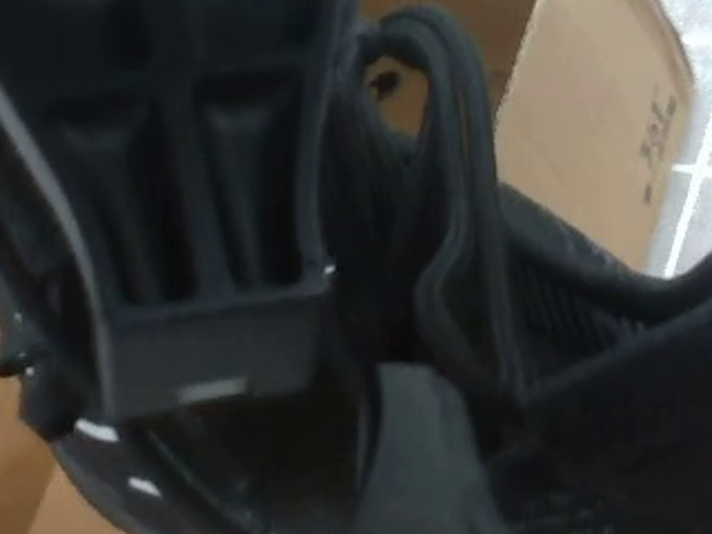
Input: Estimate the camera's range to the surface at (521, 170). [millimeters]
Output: approx. 360 millimeters
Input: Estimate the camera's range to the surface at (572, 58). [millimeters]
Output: approx. 380 millimeters
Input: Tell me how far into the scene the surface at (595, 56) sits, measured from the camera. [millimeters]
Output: approx. 394 millimeters
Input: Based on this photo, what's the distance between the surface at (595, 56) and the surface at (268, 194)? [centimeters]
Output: approx. 27 centimeters
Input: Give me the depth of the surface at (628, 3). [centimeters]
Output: approx. 41 centimeters
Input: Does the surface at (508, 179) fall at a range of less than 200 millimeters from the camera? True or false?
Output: false
